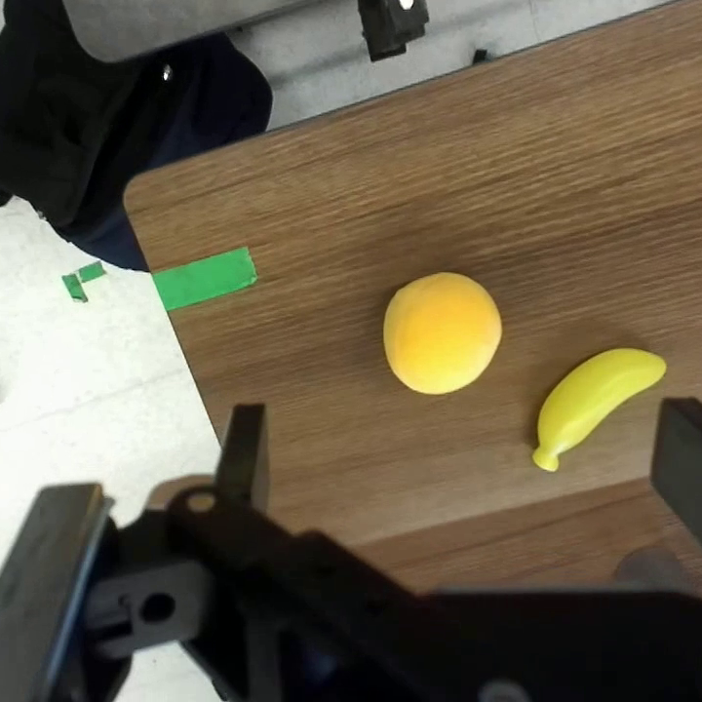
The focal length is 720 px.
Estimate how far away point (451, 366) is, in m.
0.40
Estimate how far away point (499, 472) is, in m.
0.48
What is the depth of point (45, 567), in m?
0.10
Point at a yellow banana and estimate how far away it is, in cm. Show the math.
Position in the image: (620, 371)
Endpoints: (539, 441), (643, 351)
Size in the image = sqrt((643 - 539)^2 + (441 - 351)^2) = 138 px
Physical size ≈ 8.3 cm
Distance from the camera = focal length * physical size / size in the image = 720 * 8.3 / 138 = 43.3 cm
